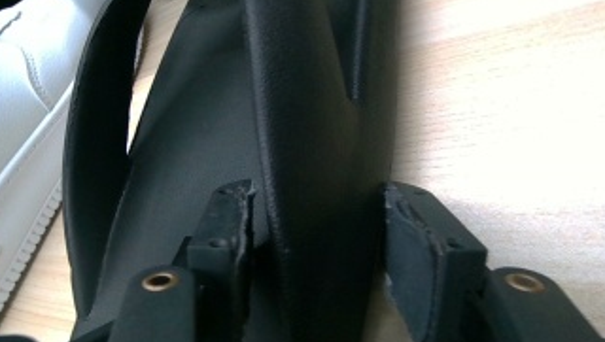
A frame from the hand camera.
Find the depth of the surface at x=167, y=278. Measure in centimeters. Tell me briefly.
I'd estimate 6.9 centimeters.
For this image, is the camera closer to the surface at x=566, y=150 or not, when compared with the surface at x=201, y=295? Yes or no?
no
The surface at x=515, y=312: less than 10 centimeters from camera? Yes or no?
yes
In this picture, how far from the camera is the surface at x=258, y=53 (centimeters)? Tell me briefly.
I'd estimate 7.7 centimeters.
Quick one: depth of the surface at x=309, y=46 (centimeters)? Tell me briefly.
The depth is 8.5 centimeters.
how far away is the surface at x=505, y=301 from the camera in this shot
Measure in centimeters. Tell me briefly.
The surface at x=505, y=301 sits about 6.3 centimeters away.
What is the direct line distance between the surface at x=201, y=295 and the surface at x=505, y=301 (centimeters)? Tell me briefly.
Roughly 4.9 centimeters in a straight line.
